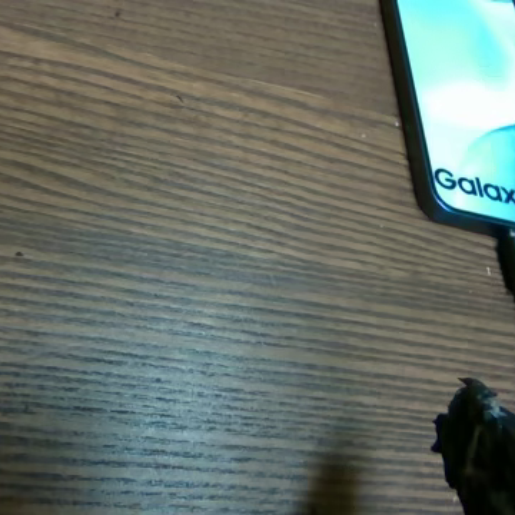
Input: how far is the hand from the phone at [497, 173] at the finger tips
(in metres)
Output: around 0.153m
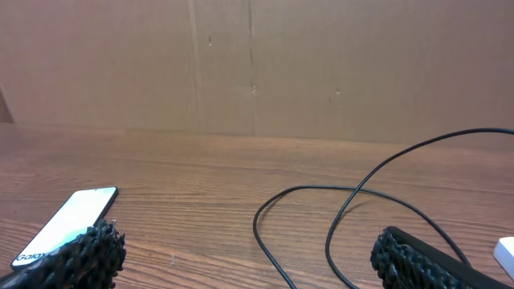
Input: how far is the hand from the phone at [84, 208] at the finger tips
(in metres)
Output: around 0.415m
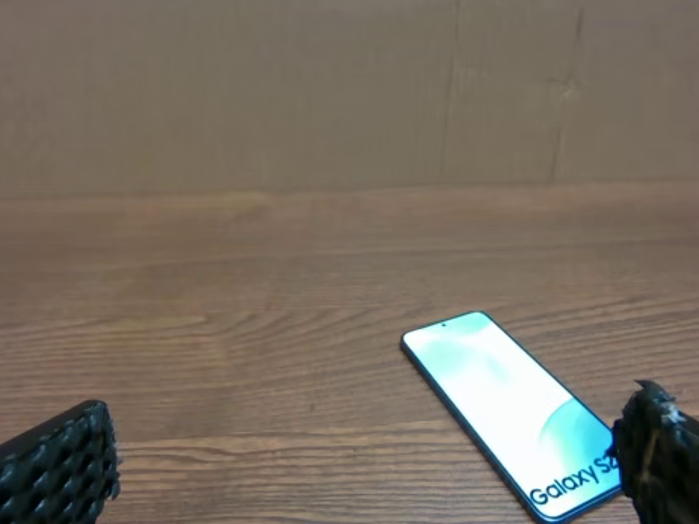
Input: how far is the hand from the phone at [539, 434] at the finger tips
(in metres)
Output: around 0.232m
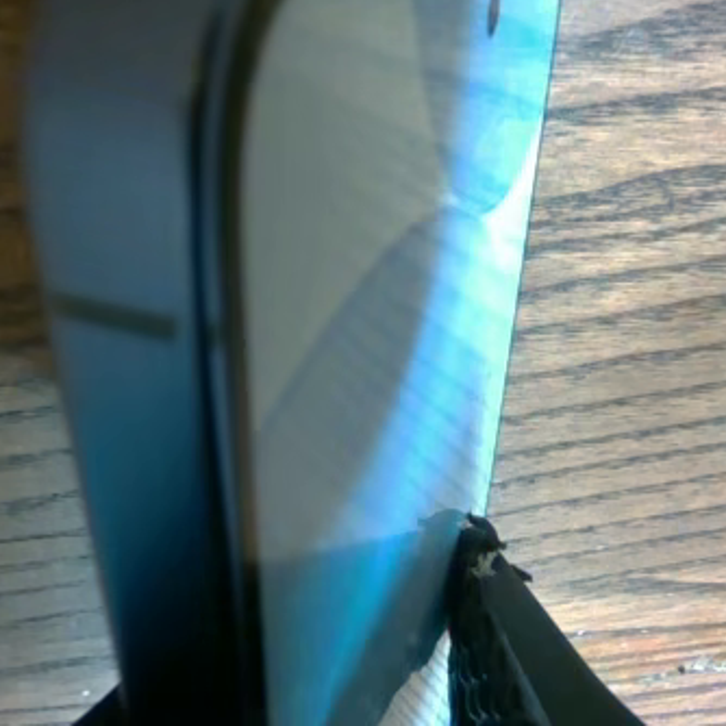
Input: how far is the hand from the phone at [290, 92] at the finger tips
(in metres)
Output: around 0.063m
